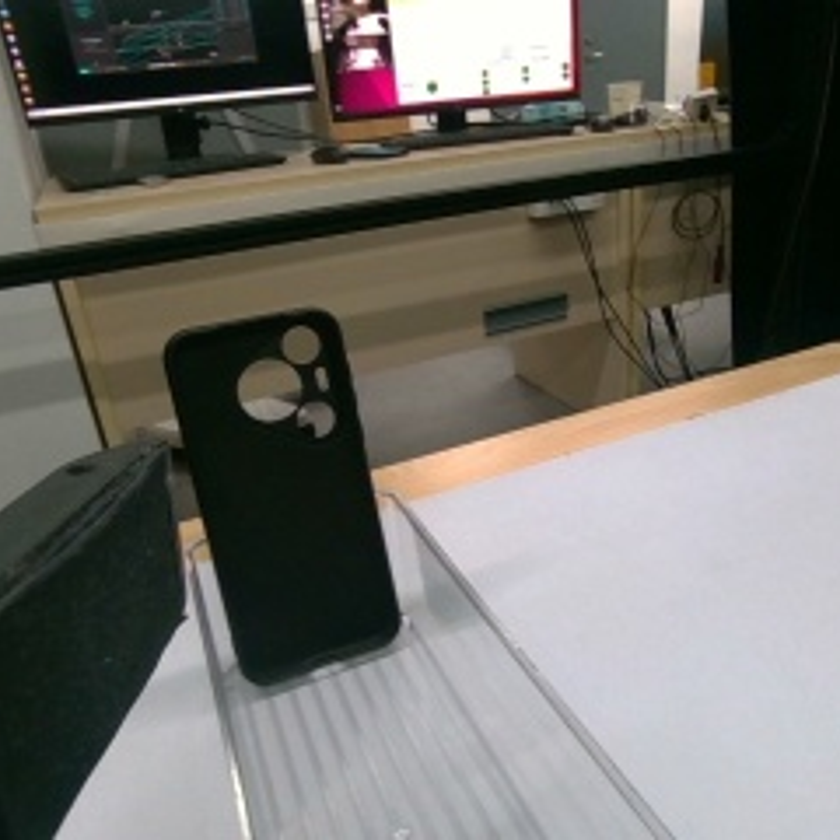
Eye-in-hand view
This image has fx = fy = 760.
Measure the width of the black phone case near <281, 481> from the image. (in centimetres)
7.9 cm.

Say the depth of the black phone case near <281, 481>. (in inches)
13.7 in.

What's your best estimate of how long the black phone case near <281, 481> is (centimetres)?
16.6 cm.

